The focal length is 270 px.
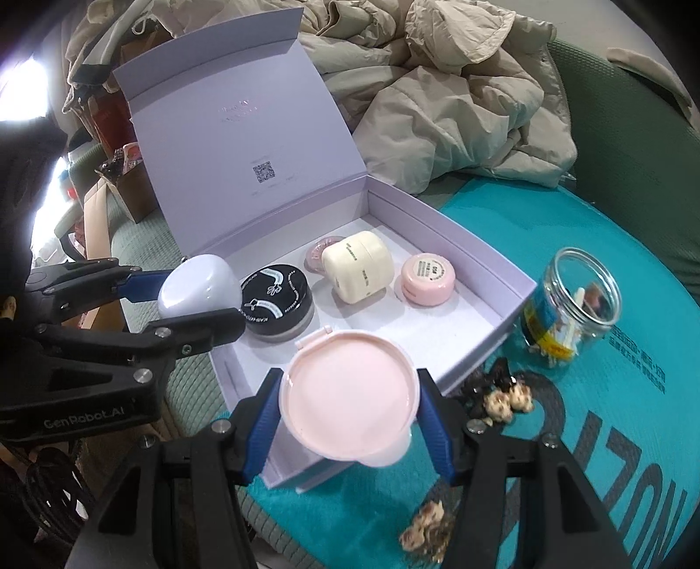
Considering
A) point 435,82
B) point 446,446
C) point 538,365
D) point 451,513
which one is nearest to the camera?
point 446,446

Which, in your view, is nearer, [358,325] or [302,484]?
[302,484]

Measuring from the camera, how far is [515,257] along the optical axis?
11.02 inches

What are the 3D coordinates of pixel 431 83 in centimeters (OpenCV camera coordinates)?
(11.9, -31.3, 28.2)

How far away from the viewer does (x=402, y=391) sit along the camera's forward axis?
102 mm

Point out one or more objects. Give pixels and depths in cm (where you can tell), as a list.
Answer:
- clear jar (573, 302)
- black jar (278, 300): 22.4 cm
- beige jacket (459, 96): 27.4 cm
- pink compact (348, 396): 10.4 cm
- cream jar (358, 271): 21.5 cm
- small pink pot (428, 278): 23.4 cm

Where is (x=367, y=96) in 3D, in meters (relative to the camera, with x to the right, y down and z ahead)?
(0.028, -0.305, 0.318)

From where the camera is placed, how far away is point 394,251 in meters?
0.290

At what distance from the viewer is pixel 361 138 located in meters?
0.330

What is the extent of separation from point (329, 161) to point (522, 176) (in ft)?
1.113

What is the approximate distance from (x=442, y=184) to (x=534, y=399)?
334mm

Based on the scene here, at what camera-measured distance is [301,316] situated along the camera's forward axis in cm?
22.7

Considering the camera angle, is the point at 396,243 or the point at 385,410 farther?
the point at 396,243

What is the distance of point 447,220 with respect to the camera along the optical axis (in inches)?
9.19

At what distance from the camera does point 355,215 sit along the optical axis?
0.327 meters

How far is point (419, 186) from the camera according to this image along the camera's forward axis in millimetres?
350

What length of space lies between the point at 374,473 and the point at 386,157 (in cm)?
35.4

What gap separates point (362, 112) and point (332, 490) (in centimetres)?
45.6
